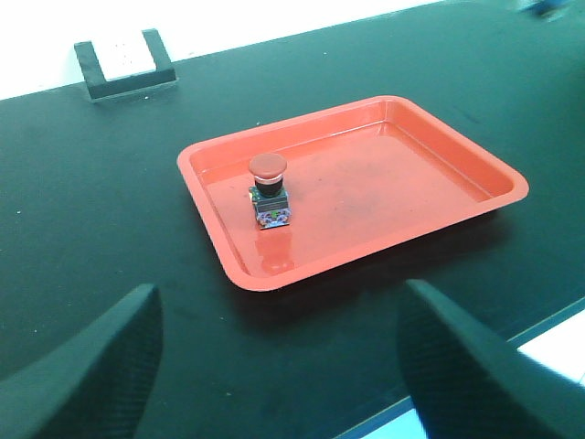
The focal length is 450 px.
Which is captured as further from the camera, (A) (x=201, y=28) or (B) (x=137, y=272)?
(A) (x=201, y=28)

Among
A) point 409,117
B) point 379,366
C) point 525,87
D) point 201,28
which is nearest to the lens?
point 379,366

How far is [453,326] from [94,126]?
69.8cm

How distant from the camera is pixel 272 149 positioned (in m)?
0.603

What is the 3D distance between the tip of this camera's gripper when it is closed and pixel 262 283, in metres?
0.273

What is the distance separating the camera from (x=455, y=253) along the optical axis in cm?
44.5

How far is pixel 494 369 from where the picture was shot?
0.253 feet

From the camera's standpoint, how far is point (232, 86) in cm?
78.0

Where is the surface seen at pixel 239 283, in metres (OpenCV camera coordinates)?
(-0.037, 0.073, 0.391)

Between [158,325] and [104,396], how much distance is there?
3.3 centimetres

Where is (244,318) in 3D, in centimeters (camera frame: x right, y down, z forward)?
(-3.4, 10.5, 39.9)

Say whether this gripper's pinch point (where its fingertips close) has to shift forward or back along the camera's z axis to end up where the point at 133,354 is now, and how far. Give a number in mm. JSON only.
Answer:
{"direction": "back", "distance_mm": 23}

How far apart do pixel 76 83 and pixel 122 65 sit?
114 millimetres

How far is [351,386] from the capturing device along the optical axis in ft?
1.138

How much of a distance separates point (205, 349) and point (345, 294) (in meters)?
0.133

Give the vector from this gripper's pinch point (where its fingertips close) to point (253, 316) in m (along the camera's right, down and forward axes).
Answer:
(-0.026, 0.074, 0.279)

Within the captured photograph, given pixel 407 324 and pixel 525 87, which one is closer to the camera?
pixel 407 324

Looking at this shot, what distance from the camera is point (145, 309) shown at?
10.4 centimetres

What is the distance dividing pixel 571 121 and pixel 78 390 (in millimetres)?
719

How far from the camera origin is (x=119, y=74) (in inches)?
30.14

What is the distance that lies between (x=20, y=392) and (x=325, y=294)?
0.360 meters

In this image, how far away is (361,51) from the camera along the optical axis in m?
0.867

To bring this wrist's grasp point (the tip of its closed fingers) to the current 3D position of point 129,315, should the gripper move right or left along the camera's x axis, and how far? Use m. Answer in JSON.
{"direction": "left", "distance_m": 0.033}

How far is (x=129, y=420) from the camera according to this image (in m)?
0.097

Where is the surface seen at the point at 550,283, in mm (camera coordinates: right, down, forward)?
(245, 76, 413)

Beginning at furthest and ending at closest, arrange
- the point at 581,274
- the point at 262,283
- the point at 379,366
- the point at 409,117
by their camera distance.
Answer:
the point at 409,117
the point at 581,274
the point at 262,283
the point at 379,366

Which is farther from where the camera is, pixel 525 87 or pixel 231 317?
pixel 525 87
